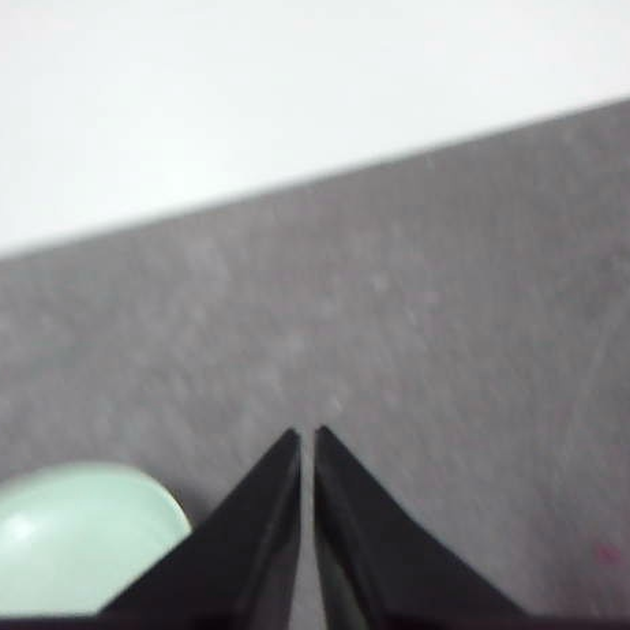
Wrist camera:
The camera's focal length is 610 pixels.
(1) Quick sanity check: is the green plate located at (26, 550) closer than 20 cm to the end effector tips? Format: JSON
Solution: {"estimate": false}
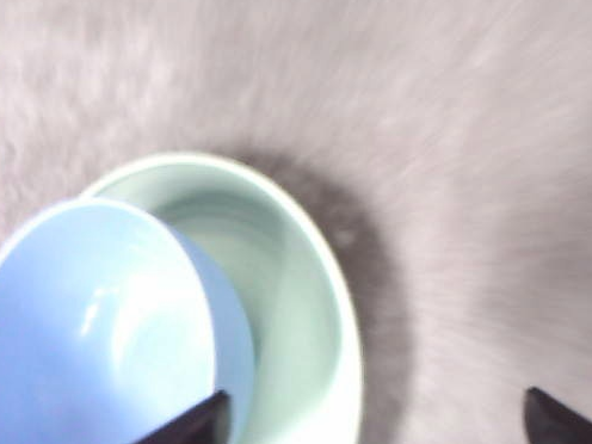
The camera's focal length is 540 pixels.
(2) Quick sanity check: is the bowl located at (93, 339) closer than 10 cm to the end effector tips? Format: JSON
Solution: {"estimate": false}
